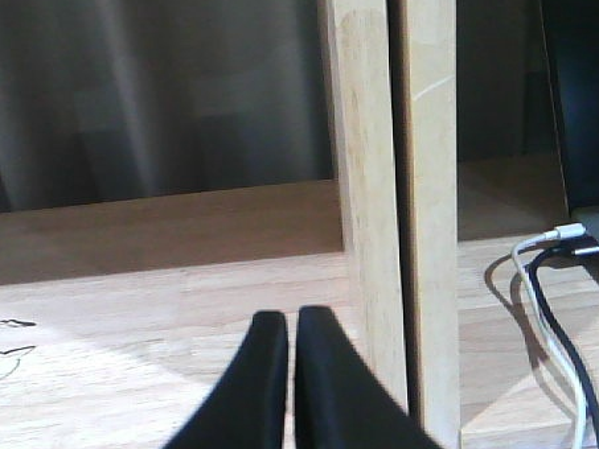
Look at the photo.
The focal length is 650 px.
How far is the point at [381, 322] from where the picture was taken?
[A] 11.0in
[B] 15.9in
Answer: [A] 11.0in
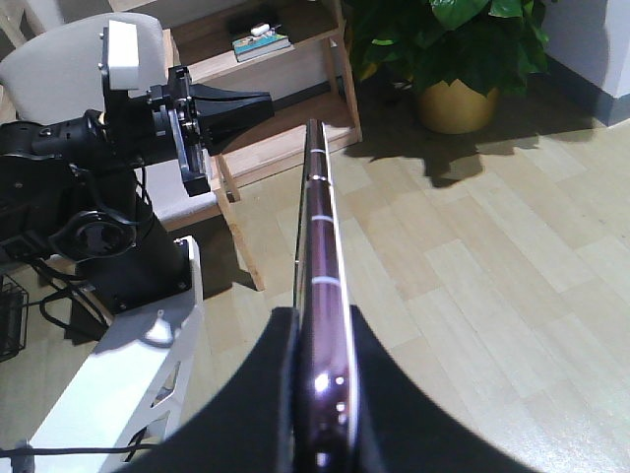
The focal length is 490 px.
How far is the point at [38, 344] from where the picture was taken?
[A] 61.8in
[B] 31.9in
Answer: [A] 61.8in
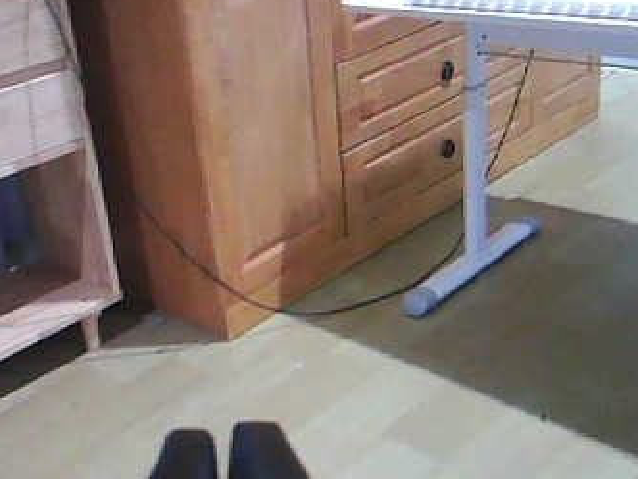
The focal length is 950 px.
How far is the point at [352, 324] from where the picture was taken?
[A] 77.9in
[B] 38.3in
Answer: [A] 77.9in
